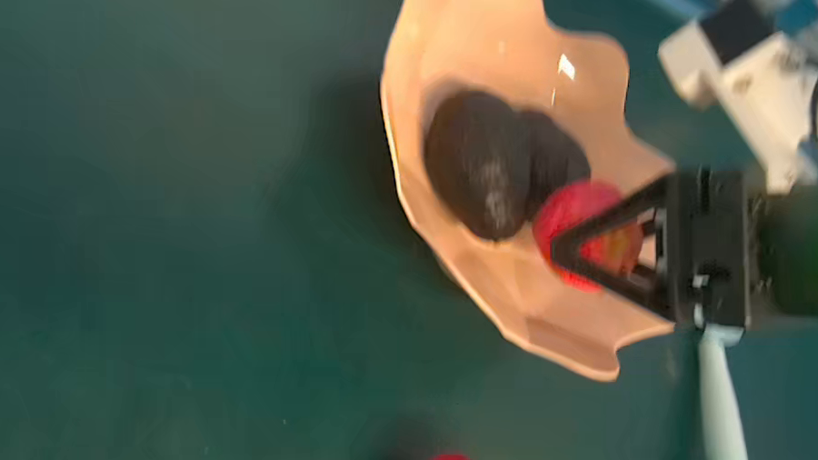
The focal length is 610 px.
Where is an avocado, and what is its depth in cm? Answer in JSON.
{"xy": [475, 139], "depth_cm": 34.4}
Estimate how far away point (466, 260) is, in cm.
33.2
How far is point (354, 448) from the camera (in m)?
0.30
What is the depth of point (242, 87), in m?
0.33
